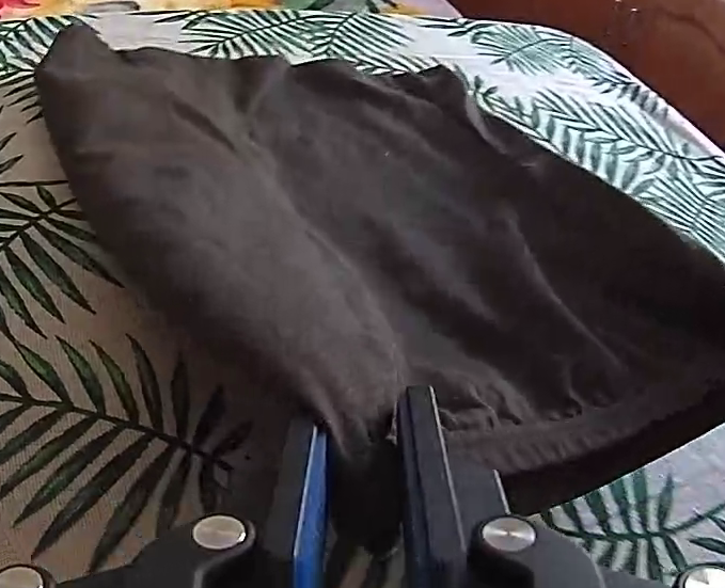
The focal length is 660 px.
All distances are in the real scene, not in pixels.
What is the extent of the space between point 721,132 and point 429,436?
143.3 centimetres

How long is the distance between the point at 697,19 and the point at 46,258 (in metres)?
1.451

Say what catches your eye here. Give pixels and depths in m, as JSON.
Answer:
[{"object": "wooden cabinet", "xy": [680, 32], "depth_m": 1.279}]

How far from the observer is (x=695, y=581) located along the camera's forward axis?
6.5 cm

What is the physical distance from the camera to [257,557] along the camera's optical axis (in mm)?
78

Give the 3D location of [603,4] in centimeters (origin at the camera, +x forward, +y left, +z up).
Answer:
(142.9, -59.1, 69.8)

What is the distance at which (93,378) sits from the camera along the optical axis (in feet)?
0.608

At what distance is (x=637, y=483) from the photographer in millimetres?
204

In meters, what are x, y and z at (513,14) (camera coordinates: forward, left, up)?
(1.675, -0.416, 0.764)

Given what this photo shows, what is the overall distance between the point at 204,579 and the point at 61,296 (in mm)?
158

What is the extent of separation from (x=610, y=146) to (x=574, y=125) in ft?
0.083

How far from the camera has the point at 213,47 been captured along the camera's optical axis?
1.133ft

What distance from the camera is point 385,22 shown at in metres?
0.427

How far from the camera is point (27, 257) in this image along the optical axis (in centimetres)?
21.0

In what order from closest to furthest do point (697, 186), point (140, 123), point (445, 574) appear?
point (445, 574)
point (140, 123)
point (697, 186)

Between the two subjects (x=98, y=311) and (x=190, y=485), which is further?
(x=98, y=311)

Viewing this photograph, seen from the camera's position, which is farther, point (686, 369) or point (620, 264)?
point (620, 264)

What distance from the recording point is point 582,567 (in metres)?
0.071
